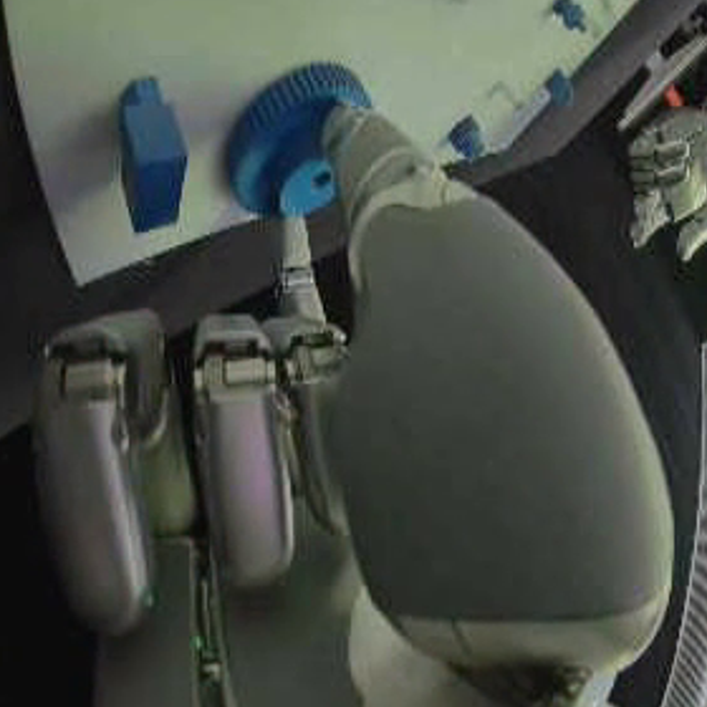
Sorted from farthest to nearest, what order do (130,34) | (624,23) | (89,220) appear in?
(624,23), (89,220), (130,34)

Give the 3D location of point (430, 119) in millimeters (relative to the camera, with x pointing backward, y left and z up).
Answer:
(-181, -46, 112)

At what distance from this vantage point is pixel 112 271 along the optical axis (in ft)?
0.434

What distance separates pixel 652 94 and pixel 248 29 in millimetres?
1710

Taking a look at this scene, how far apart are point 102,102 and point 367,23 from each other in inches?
3.47

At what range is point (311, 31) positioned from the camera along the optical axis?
8.8 centimetres

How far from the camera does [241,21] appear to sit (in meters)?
0.073

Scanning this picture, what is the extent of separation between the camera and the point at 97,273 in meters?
0.122

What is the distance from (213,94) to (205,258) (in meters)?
0.102

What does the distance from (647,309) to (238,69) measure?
2.041 m

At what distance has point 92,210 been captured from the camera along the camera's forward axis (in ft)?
0.310

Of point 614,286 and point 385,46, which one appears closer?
point 385,46

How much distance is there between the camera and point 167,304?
0.635ft

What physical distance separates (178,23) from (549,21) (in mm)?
208

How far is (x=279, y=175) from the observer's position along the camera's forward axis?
11.3 cm

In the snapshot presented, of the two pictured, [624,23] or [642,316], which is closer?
[624,23]

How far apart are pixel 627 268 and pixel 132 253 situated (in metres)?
2.014

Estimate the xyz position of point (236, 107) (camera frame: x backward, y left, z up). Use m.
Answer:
(-0.098, 0.041, 0.064)

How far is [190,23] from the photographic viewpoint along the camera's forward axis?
0.213ft

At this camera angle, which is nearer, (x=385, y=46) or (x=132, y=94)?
(x=132, y=94)

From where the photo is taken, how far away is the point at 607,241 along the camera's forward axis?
4.604 feet

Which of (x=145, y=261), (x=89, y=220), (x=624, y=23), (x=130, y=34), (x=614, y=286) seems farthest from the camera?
(x=614, y=286)

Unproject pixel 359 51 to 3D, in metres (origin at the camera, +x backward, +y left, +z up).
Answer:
(-0.106, -0.001, 0.089)
